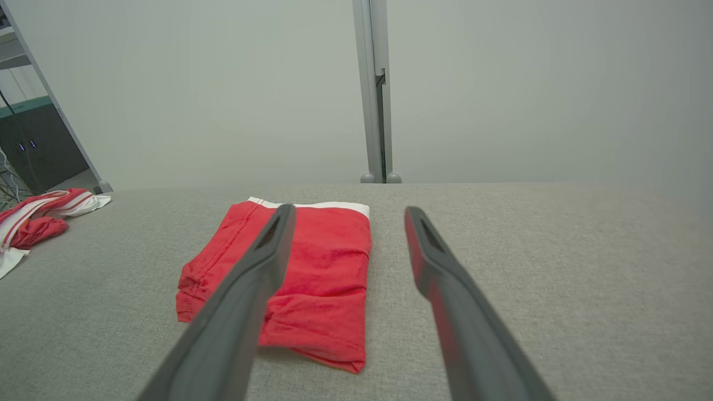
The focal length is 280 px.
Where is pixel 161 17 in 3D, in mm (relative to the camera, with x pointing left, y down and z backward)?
(463, -434, -622)

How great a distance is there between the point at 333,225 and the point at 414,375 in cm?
14.5

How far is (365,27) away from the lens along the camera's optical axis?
1.856 feet

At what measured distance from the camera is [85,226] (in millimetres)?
424

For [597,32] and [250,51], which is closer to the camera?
[597,32]

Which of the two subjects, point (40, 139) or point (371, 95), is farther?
point (40, 139)

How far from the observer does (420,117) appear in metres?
0.635

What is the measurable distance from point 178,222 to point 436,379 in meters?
0.385

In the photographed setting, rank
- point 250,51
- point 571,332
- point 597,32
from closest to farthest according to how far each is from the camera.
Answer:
point 571,332
point 597,32
point 250,51

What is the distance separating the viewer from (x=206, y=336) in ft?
0.189

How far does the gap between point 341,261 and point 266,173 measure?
2.041 ft

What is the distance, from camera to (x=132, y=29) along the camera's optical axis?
64.7cm

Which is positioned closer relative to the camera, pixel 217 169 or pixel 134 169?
pixel 217 169

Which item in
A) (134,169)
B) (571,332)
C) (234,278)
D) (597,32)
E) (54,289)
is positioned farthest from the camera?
(134,169)

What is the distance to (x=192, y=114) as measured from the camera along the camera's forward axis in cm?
74.2

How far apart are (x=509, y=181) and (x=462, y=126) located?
0.610ft

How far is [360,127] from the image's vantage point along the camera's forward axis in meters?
0.675

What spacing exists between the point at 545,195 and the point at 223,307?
419 millimetres

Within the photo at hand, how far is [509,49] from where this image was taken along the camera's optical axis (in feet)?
1.752

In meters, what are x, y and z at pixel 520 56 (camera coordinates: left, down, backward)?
(-0.322, -0.285, -0.537)

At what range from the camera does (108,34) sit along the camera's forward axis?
66.4 cm

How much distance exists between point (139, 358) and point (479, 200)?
0.396 metres

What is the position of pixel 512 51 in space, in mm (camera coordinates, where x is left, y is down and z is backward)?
(-306, -293, -535)
